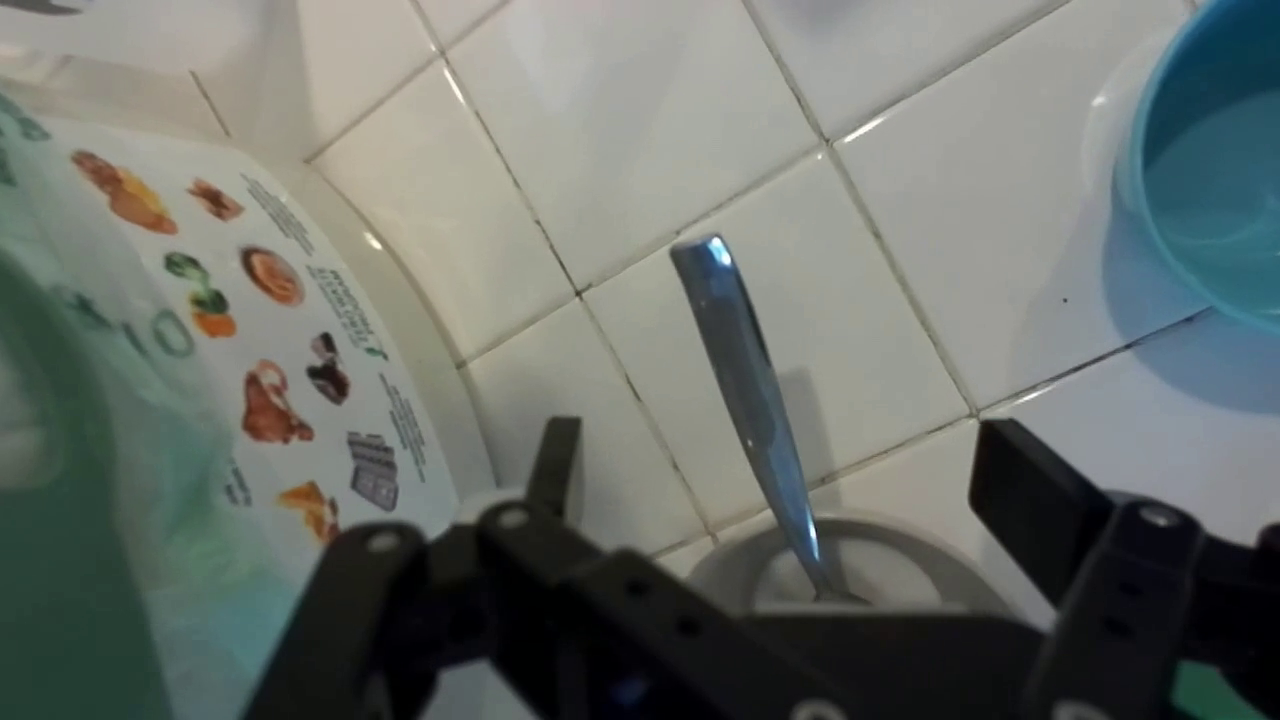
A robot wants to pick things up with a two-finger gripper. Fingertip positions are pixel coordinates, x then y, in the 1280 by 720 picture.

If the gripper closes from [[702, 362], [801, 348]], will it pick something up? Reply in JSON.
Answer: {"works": true}

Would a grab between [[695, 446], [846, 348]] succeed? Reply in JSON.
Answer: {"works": true}

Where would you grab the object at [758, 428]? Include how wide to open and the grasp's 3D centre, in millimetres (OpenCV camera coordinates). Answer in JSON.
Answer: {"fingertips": [[709, 414], [826, 388]], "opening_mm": 37, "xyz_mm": [38, 12, 226]}

